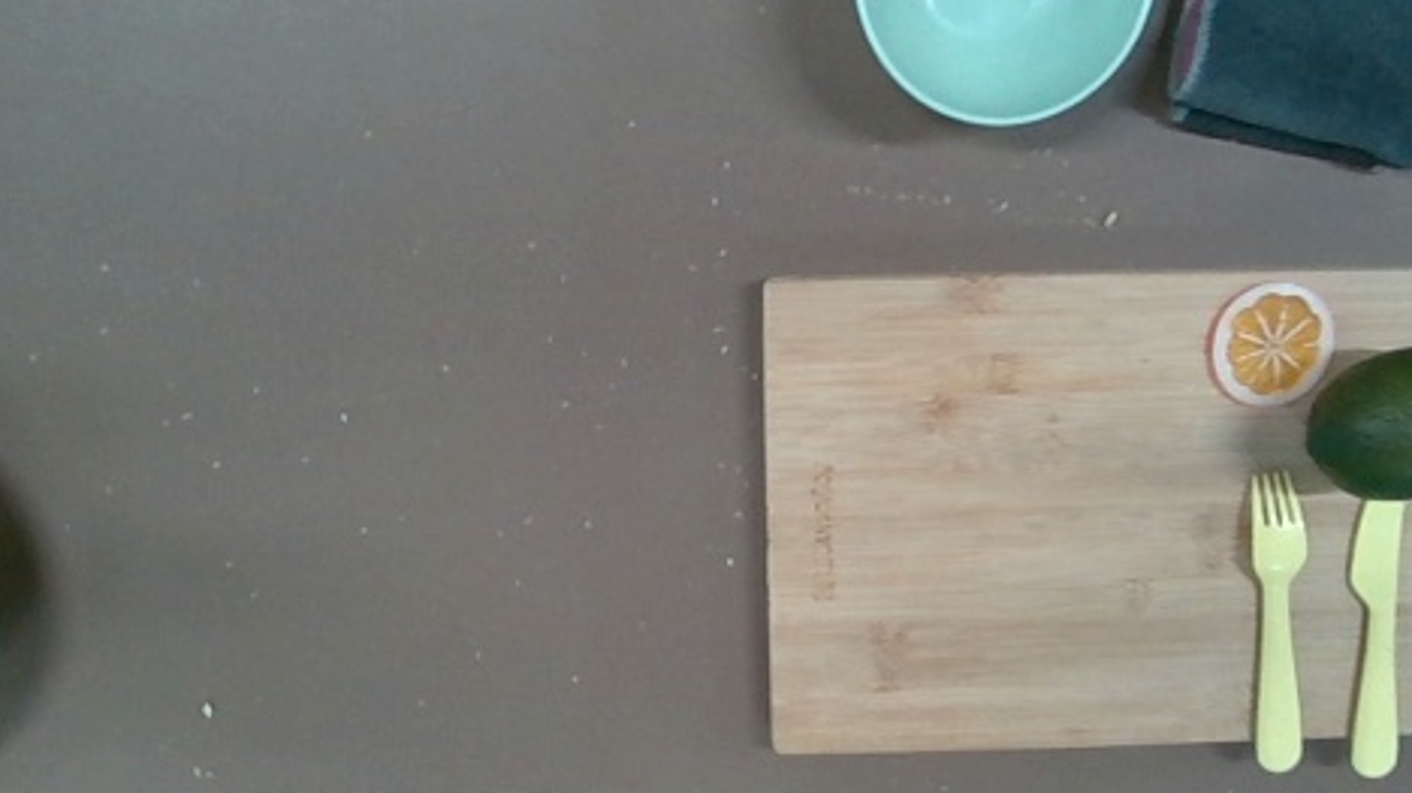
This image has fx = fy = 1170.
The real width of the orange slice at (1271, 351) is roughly 56 mm.
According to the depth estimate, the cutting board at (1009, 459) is 548 mm from the camera.
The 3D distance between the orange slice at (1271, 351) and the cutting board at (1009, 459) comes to 129 mm.
